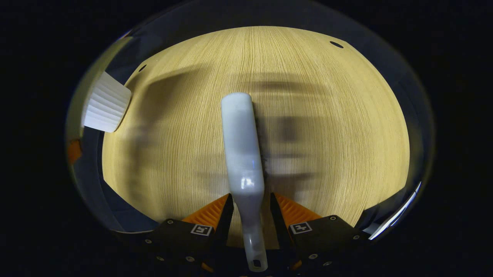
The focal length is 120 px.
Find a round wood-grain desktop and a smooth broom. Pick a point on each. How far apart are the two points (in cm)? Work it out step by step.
Round wood-grain desktop: at (327, 127), depth: about 14.7 cm
Smooth broom: at (242, 146), depth: about 11.7 cm
Offset in the image plane: about 12.1 cm
Depth offset = 14.7 - 11.7 = 3.0 cm
Straight-line distance = sqrt(offset in the image plane^2 + depth offset^2) = sqrt(12.1^2 + 3.0^2) = 12.5 cm
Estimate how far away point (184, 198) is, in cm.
15.3
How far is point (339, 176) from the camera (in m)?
0.133
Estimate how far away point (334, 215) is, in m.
0.063
